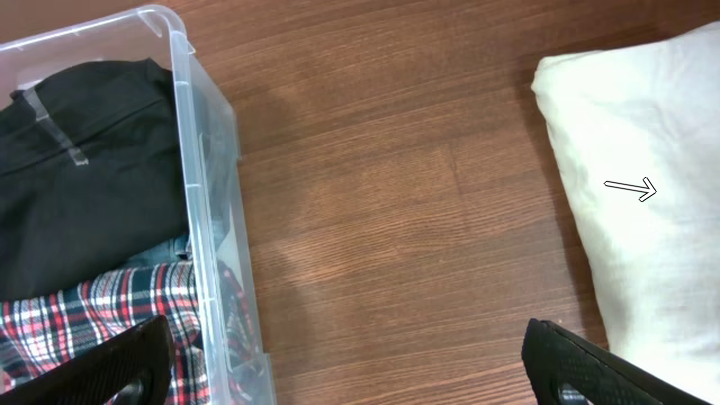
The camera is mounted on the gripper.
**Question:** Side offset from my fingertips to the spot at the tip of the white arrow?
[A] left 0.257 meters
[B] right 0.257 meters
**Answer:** [B]

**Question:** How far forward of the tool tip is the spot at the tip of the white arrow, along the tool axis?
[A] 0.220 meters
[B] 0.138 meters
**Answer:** [A]

